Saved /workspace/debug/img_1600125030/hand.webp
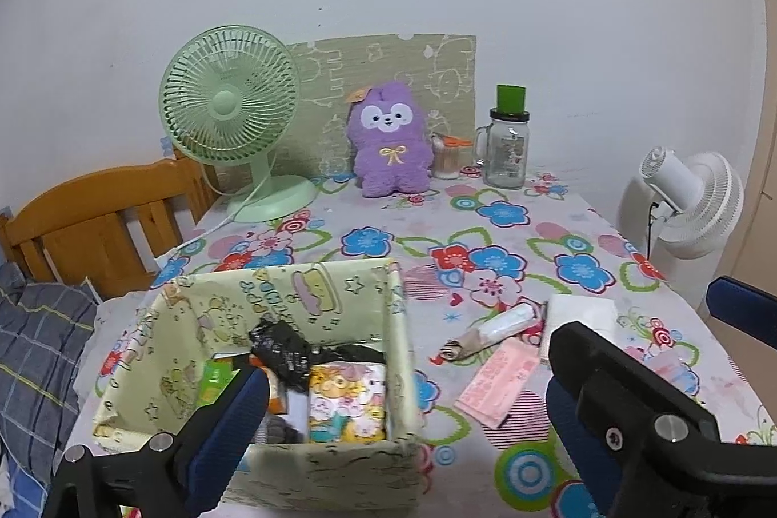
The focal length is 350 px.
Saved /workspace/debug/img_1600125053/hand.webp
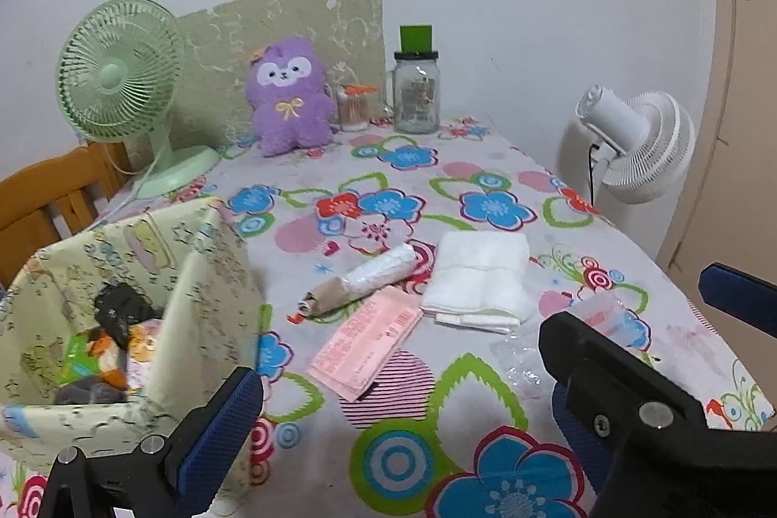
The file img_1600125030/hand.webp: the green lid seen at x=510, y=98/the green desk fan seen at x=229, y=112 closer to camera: The green desk fan
